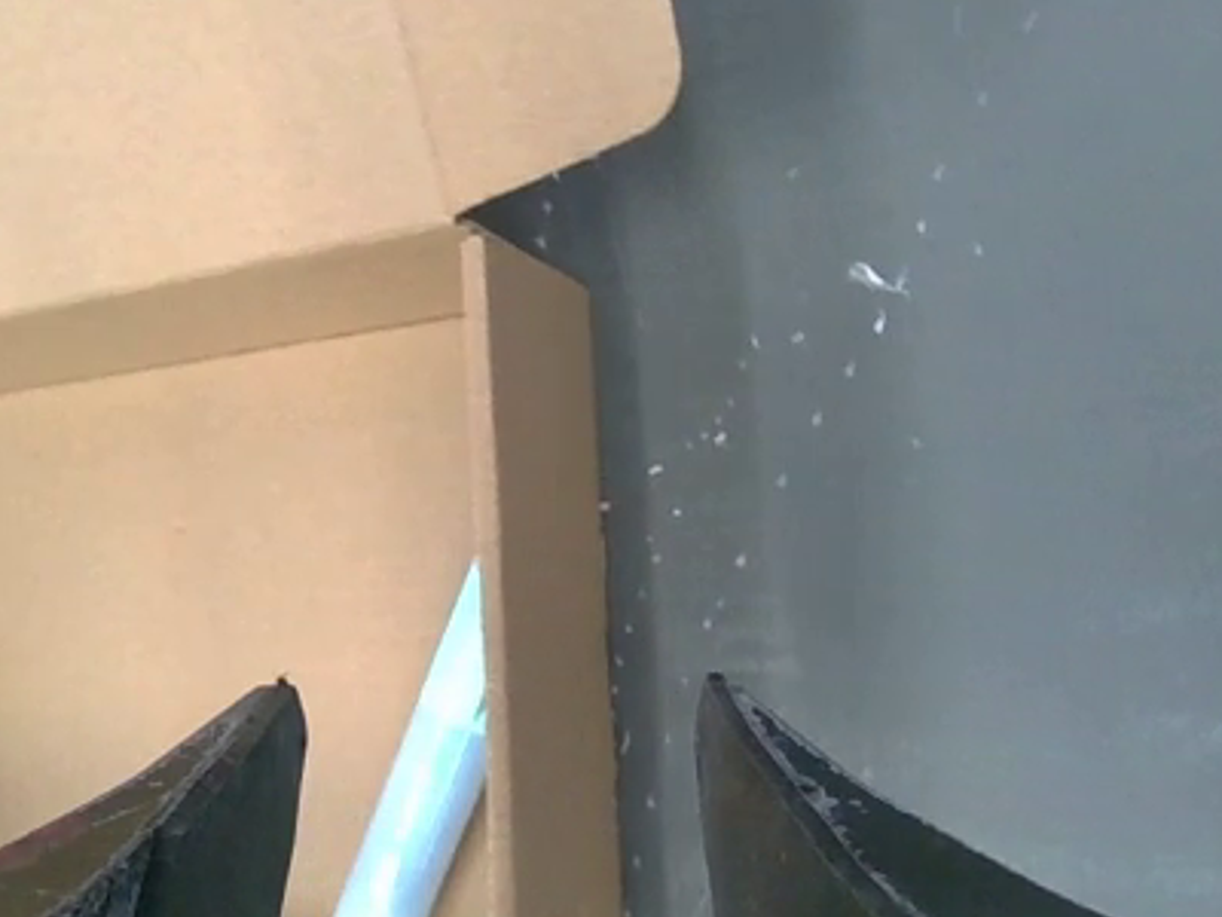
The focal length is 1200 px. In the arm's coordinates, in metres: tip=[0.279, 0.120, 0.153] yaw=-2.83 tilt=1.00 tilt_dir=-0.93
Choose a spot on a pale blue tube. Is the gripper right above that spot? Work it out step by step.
Pale blue tube: at (438, 780)
Spot straight below the gripper: (777, 663)
Gap right in the picture ~ -0.081 m
Gap up in the picture ~ -0.031 m
Picture right, in the arm's axes = (cos(yaw), sin(yaw)) = (cos(-2.83), sin(-2.83)) = (-0.952, -0.307)
Picture up, in the arm's axes = (-sin(yaw), cos(yaw)) = (0.307, -0.952)
Move = gap right * picture right + gap up * picture up = -0.081 * (-0.952, -0.307) + (-0.031) * (0.307, -0.952) = (0.068, 0.054) m
Goal = tip + move = (0.279, 0.120) + (0.068, 0.054) = (0.347, 0.174) m
Length of the move = sqrt(0.068**2 + 0.054**2) = 0.087 m
Lined up (within 0.02 m)? 0.087 >= 0.02, so no
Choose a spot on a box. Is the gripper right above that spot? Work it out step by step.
Box: at (35, 151)
Spot straight below the gripper: (777, 663)
Gap right in the picture ~ -0.152 m
Gap up in the picture ~ 0.117 m
Picture right, in the arm's axes = (cos(yaw), sin(yaw)) = (cos(-2.83), sin(-2.83)) = (-0.952, -0.307)
Picture up, in the arm's axes = (-sin(yaw), cos(yaw)) = (0.307, -0.952)
Move = gap right * picture right + gap up * picture up = -0.152 * (-0.952, -0.307) + 0.117 * (0.307, -0.952) = (0.181, -0.065) m
Goal = tip + move = (0.279, 0.120) + (0.181, -0.065) = (0.460, 0.055) m
Length of the move = sqrt(0.181**2 + (-0.065)**2) = 0.192 m
Lined up (within 0.02 m)? 0.192 >= 0.02, so no
